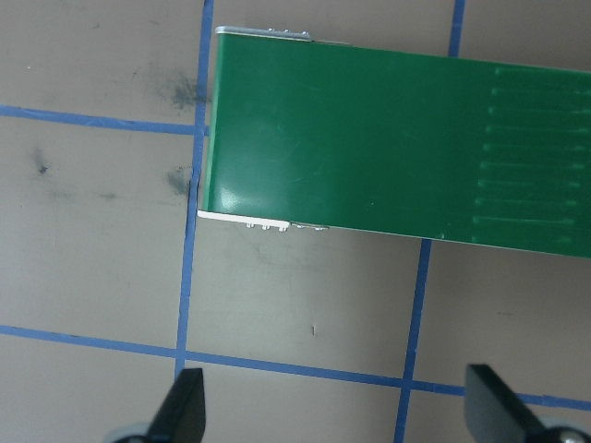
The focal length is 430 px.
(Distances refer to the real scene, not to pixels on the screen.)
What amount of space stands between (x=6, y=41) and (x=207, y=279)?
1.059 feet

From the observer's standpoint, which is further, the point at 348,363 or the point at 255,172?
the point at 348,363

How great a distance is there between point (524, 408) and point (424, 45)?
37.2 centimetres

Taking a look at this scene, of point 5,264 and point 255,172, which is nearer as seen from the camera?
point 255,172

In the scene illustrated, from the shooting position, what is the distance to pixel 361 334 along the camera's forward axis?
44.2 cm

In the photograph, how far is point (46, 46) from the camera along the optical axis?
436 millimetres

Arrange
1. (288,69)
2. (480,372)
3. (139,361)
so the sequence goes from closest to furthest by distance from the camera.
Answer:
(480,372), (288,69), (139,361)

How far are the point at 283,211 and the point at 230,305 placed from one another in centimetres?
14.1

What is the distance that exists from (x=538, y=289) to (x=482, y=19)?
26.9 cm

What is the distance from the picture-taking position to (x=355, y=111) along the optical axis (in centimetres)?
35.5

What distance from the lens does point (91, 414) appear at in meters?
0.471

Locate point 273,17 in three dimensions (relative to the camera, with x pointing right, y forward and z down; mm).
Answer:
(-26, 418, -197)

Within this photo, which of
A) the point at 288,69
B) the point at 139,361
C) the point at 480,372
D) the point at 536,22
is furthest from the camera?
the point at 139,361

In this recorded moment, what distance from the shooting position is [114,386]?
0.466 m

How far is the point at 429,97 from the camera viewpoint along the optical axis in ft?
1.152

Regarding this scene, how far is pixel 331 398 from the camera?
0.450 metres

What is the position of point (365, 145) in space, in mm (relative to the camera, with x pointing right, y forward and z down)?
(54, 357, -62)

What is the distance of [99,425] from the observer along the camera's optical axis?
1.548ft

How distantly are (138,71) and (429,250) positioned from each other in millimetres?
346

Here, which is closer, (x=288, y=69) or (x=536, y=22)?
(x=288, y=69)

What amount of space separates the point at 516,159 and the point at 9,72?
501mm

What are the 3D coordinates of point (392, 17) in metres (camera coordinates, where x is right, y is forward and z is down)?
(0.089, 0.411, -0.194)

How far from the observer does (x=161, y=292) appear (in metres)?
0.452
